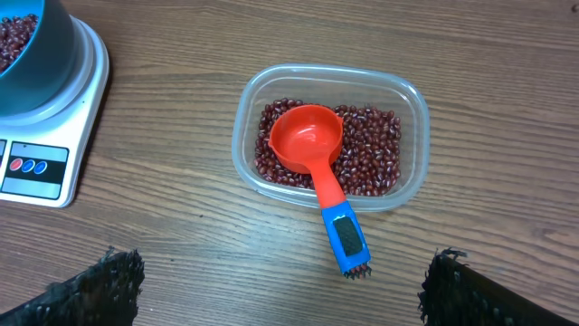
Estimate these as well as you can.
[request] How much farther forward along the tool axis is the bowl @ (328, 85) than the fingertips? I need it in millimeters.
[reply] Something like 201 mm.
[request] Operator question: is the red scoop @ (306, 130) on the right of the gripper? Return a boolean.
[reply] True
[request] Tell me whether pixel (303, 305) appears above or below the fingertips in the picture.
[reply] In the picture, pixel (303, 305) is below the fingertips.
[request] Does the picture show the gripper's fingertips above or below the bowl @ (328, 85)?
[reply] The gripper's fingertips appear below the bowl @ (328, 85) in the picture.
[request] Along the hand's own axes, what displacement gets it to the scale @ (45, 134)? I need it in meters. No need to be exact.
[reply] Go 0.26 m left, 0.03 m down and 0.22 m forward.
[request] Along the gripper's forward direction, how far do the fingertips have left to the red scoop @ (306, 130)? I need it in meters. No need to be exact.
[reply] 0.20 m in the pointing direction.
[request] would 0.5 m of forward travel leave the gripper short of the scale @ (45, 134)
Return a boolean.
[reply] False
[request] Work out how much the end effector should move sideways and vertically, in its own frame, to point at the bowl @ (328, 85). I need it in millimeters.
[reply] To line the gripper up with the bowl @ (328, 85) in its own frame, it should move 37 mm right and 23 mm up.
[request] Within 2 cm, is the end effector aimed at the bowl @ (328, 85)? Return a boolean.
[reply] False
